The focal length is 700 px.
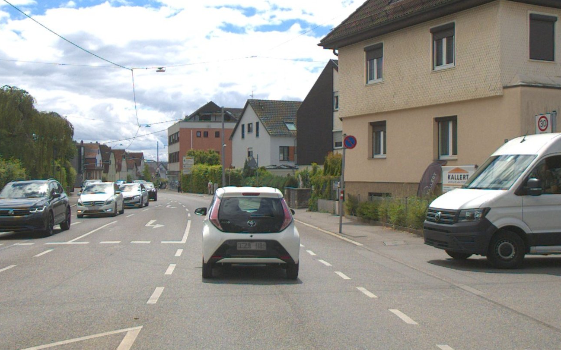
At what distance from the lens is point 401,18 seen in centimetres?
2464

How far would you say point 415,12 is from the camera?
2418 cm

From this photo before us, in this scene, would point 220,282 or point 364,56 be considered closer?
point 220,282

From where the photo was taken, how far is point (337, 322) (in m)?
7.54

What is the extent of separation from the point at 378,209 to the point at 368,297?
48.6 ft

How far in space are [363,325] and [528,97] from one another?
614 inches

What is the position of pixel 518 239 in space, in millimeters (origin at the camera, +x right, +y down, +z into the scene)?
(4428, 1148, 13258)

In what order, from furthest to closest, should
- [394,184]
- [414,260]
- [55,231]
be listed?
1. [394,184]
2. [55,231]
3. [414,260]

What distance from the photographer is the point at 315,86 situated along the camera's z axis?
5594 centimetres

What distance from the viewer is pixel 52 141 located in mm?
44656

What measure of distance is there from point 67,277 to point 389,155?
17.5 m

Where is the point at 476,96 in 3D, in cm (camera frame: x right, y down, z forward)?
(616, -235, 2236)

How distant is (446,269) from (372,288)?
114 inches

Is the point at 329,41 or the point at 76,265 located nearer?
the point at 76,265

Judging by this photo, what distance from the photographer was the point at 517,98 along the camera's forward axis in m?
20.8

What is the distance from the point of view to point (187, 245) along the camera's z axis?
17146 mm

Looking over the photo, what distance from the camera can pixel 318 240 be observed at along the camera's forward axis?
766 inches

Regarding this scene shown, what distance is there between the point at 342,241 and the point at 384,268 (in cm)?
661

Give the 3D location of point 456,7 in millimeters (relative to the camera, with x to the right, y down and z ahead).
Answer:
(5604, -5102, 22550)

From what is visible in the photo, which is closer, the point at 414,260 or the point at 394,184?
the point at 414,260

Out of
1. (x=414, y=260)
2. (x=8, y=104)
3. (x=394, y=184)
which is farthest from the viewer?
(x=8, y=104)

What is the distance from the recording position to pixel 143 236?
64.9 ft

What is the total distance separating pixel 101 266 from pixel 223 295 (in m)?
3.97
